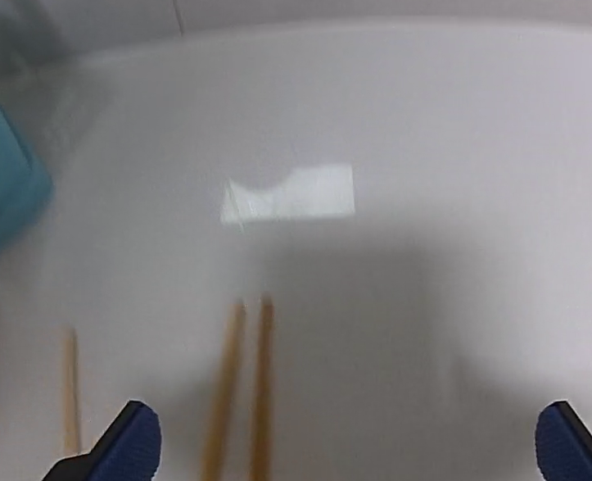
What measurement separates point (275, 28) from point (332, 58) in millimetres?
57

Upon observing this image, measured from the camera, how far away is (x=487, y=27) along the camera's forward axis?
0.337 metres

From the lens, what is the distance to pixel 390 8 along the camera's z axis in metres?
0.335

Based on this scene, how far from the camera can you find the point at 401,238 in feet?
0.797

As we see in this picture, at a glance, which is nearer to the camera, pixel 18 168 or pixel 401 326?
pixel 401 326

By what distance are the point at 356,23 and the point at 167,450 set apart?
30.6cm

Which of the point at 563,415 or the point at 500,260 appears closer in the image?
the point at 563,415

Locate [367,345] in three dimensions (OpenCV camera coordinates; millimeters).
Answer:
(31, 45, 214)

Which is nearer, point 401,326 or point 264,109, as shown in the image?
point 401,326

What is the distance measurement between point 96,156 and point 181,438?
186 millimetres

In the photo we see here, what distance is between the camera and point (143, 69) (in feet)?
1.131

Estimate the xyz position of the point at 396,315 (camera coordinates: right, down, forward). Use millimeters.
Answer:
(45, 33, 220)

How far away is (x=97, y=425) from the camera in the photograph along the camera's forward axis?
205 mm

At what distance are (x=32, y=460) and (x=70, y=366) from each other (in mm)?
50

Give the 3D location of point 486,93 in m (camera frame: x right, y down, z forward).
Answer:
(0.119, -0.096, 0.296)

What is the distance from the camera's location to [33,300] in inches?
9.69

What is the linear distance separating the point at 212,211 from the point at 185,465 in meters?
0.129

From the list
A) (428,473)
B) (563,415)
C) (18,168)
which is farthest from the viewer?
(18,168)

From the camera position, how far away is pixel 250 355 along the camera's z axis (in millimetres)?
217

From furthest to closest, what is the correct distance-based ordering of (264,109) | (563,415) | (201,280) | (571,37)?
(571,37)
(264,109)
(201,280)
(563,415)

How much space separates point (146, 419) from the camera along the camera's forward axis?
10.8cm

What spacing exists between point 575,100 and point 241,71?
22.4 centimetres

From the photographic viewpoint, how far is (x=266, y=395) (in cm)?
20.7
